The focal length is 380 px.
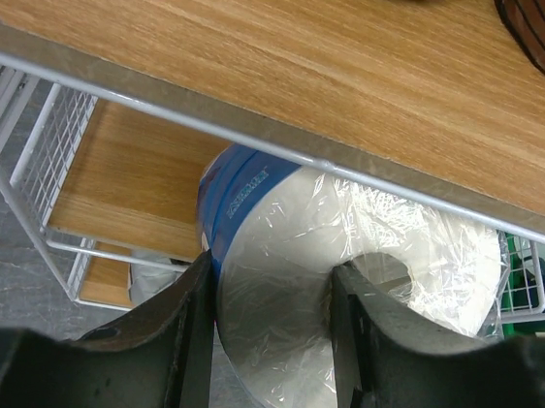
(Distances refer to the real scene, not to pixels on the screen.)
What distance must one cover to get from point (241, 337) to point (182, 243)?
0.123m

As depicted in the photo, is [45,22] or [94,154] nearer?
[45,22]

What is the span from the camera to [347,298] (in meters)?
0.101

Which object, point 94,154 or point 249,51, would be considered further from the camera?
point 94,154

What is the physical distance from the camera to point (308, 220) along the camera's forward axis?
11.8 cm

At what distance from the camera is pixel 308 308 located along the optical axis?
0.126 metres

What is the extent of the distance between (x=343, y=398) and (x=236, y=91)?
0.309ft

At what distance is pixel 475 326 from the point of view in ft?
0.471

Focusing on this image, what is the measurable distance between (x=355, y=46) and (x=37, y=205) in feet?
0.566

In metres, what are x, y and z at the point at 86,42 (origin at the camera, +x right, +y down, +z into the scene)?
(-0.037, -0.032, 0.076)

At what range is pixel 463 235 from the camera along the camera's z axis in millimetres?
134

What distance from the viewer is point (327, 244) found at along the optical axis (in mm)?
122

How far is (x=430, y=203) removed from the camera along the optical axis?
112 mm

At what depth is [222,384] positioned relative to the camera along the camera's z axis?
0.448 meters

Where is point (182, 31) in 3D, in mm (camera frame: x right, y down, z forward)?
(-20, -39, 86)

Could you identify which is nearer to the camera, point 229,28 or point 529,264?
point 229,28

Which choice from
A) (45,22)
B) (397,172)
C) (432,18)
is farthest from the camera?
(432,18)

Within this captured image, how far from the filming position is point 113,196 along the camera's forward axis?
232 mm

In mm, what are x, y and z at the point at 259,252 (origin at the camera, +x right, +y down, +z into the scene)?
(-4, 15, 118)

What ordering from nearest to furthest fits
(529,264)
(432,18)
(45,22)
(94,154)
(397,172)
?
(45,22)
(397,172)
(432,18)
(94,154)
(529,264)

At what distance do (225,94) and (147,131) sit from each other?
18.7 centimetres

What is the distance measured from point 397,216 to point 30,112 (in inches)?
19.83

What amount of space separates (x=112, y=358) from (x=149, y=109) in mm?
57
